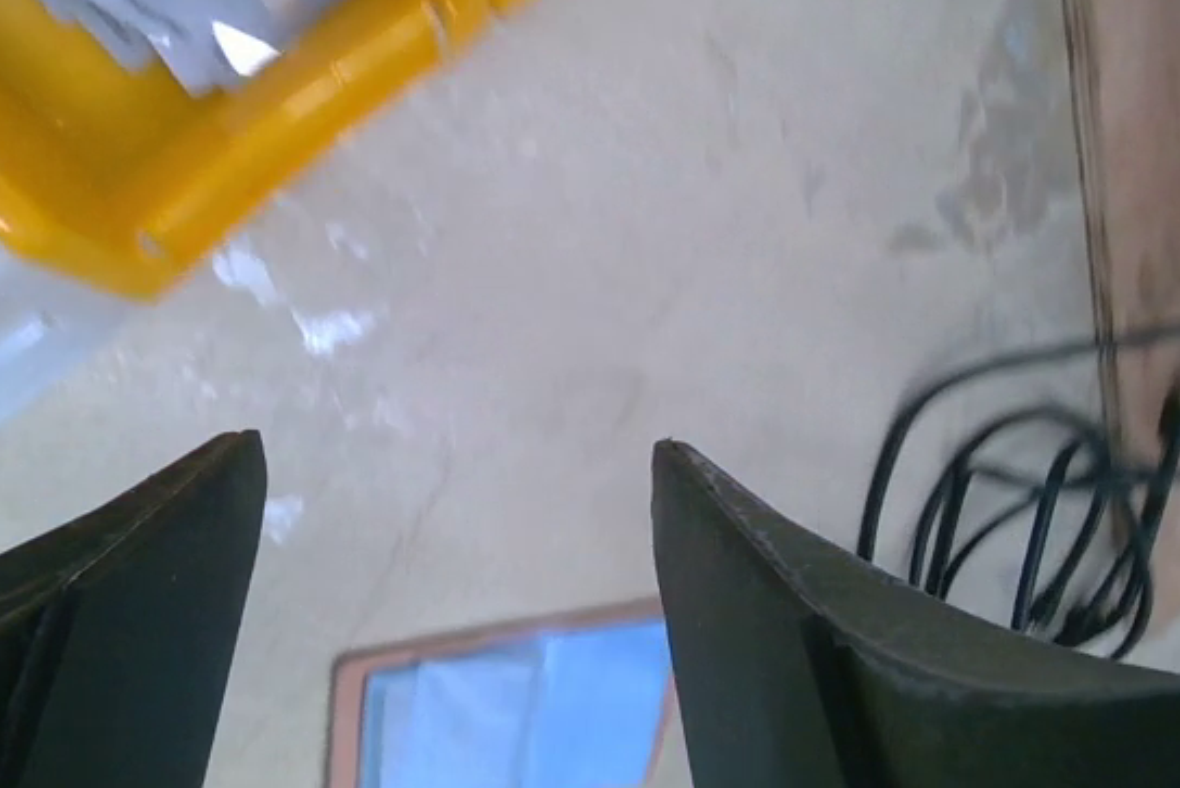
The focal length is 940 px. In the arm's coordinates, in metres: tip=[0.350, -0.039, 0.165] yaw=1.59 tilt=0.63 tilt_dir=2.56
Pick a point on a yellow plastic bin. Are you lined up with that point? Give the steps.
Yellow plastic bin: pixel (352, 31)
Going straight down, the gripper lands at: (276, 224)
Offset right in the picture ≈ 0.017 m
Offset up in the picture ≈ 0.058 m
Picture right, in the arm's axes = (cos(yaw), sin(yaw)) = (cos(1.59), sin(1.59)) = (-0.019, 1.000)
Picture up, in the arm's axes = (-sin(yaw), cos(yaw)) = (-1.000, -0.019)
Move = offset right * picture right + offset up * picture up = 0.017 * (-0.019, 1.000) + 0.058 * (-1.000, -0.019) = (-0.058, 0.016) m
Target = tip + move = (0.350, -0.039) + (-0.058, 0.016) = (0.292, -0.023) m
Length of the move = sqrt((-0.058)^2 + 0.016^2) = 0.060 m
Lined up (within 0.02 m)? 0.060 >= 0.02, so no
